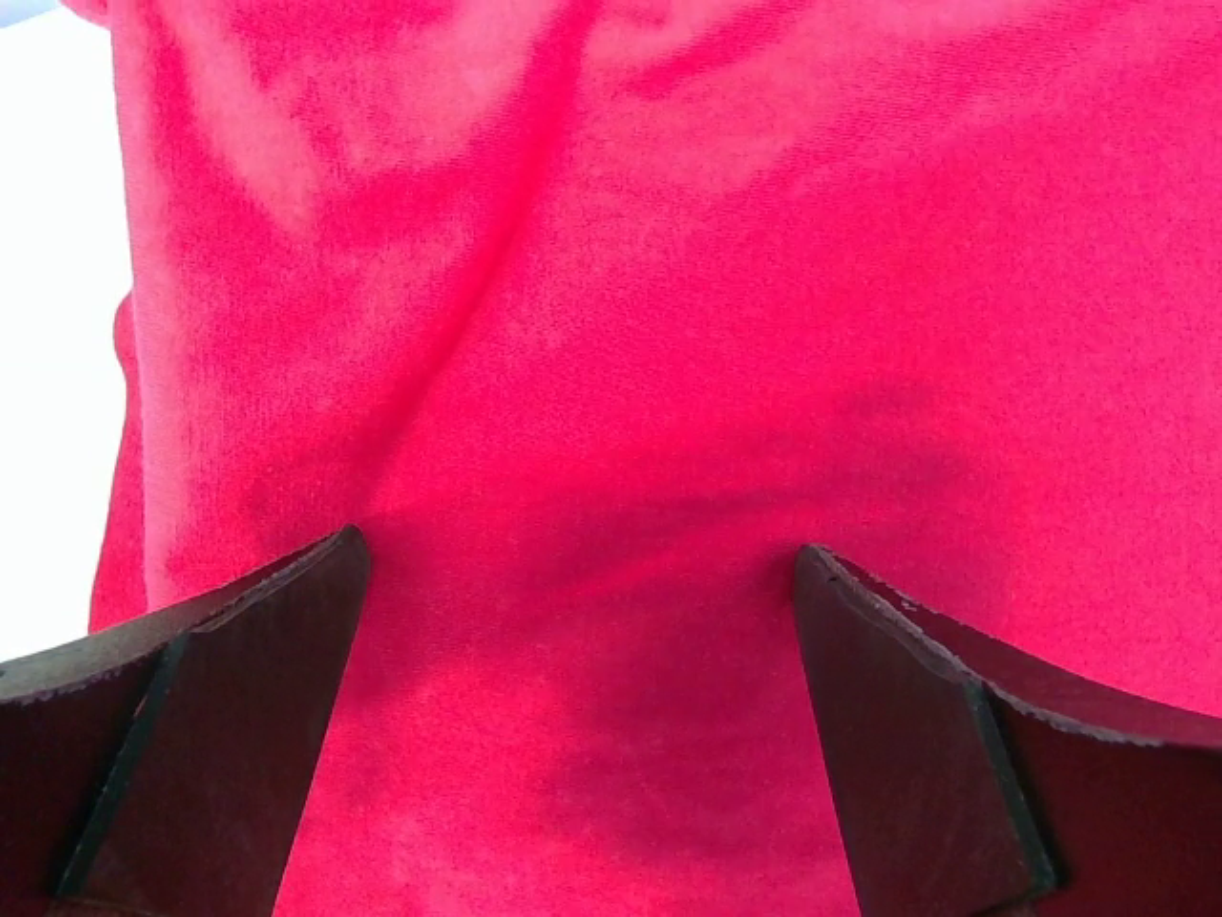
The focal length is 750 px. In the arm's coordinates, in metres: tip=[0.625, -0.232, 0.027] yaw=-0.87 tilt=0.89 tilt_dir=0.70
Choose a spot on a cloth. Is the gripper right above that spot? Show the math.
Cloth: pixel (617, 300)
Spot straight below the gripper: (578, 552)
Error right in the image ≈ 0.007 m
Error up in the image ≈ 0.048 m
Image right, in the arm's axes = (cos(yaw), sin(yaw)) = (cos(-0.87), sin(-0.87)) = (0.645, -0.764)
Image up, in the arm's axes = (-sin(yaw), cos(yaw)) = (0.764, 0.645)
Move = error right × image right + error up × image up = 0.007 × (0.645, -0.764) + 0.048 × (0.764, 0.645) = (0.041, 0.026) m
Goal = tip + move = (0.625, -0.232) + (0.041, 0.026) = (0.666, -0.206) m
Distance to move = √(0.041² + 0.026²) = 0.049 m
Lined up (within 0.02 m)? 0.049 ≥ 0.02, so no
